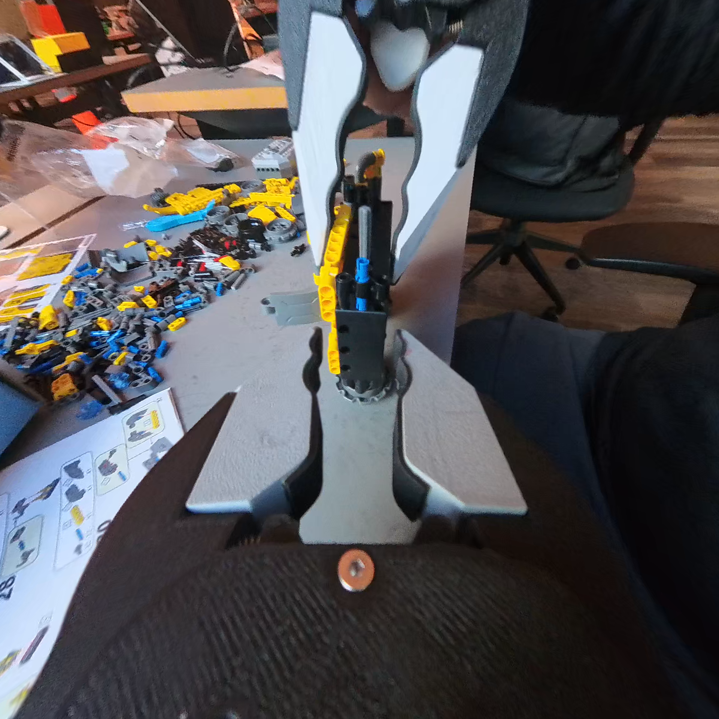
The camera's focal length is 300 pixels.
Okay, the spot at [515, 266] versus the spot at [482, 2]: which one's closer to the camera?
the spot at [482, 2]
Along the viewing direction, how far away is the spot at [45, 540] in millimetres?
about 170 mm
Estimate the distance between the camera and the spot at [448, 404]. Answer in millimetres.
about 89 mm
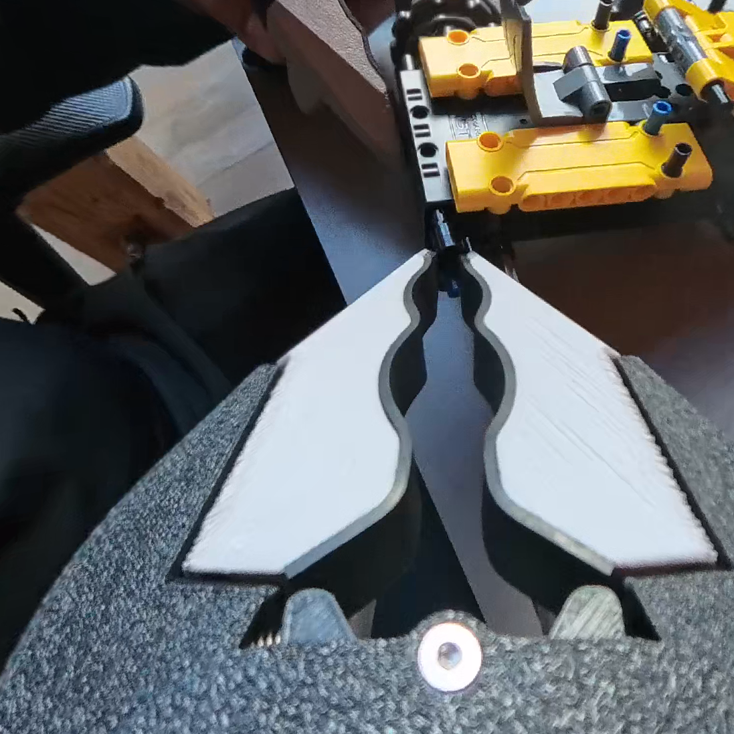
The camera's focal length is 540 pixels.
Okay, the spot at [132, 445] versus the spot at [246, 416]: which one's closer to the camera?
the spot at [246, 416]
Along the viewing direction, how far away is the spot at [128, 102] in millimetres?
about 383 mm
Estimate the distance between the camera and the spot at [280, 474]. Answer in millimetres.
about 80 mm
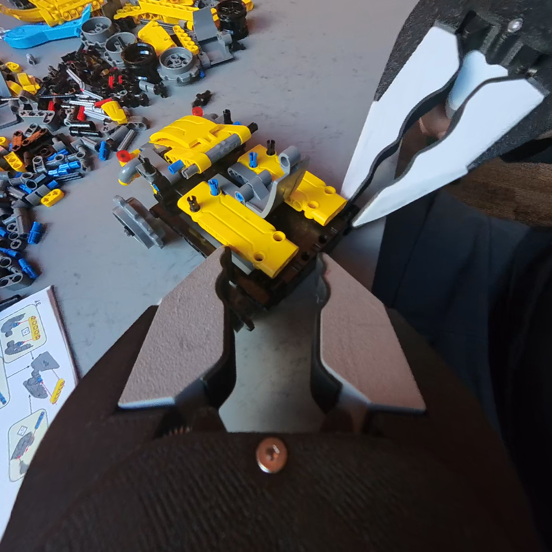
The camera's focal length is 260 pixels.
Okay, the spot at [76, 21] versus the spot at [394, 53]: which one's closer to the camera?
the spot at [394, 53]
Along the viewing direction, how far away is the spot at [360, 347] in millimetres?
about 77 mm
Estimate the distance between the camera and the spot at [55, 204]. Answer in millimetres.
about 196 mm
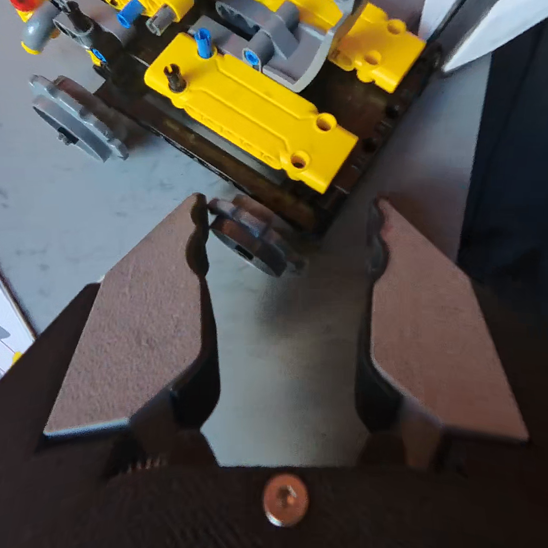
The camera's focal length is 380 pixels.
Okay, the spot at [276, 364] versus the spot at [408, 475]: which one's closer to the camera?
the spot at [408, 475]
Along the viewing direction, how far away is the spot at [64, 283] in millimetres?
about 160 mm
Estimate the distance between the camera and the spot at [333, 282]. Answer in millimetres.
about 155 mm
